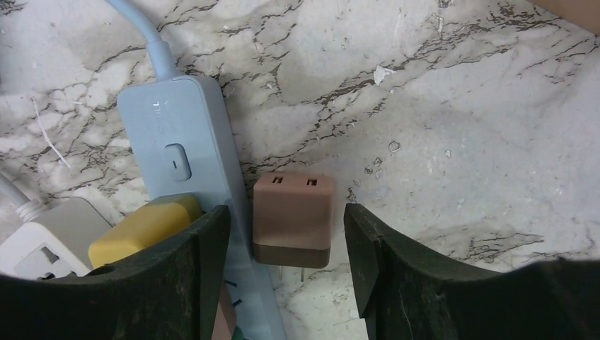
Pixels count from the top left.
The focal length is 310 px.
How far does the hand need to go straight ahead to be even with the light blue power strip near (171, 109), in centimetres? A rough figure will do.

3 centimetres

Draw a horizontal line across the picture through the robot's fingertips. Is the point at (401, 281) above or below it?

Below

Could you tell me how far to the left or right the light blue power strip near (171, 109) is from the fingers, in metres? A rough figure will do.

Left: 0.05 metres

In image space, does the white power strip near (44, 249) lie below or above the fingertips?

Below

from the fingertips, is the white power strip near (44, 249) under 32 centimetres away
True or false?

True

